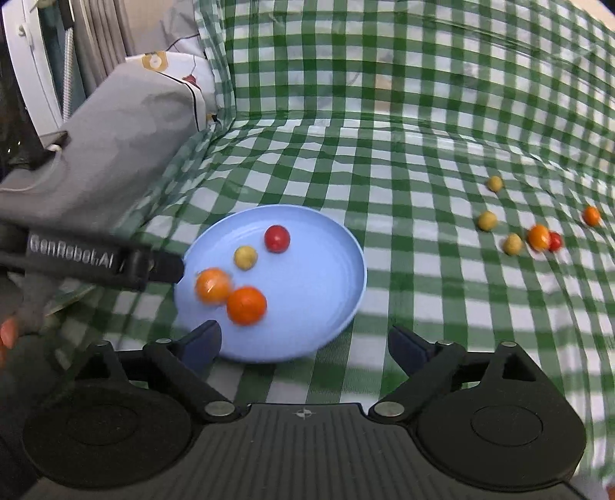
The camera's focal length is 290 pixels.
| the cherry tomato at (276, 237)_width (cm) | 2.9 |
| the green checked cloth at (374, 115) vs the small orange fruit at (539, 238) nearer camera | small orange fruit |
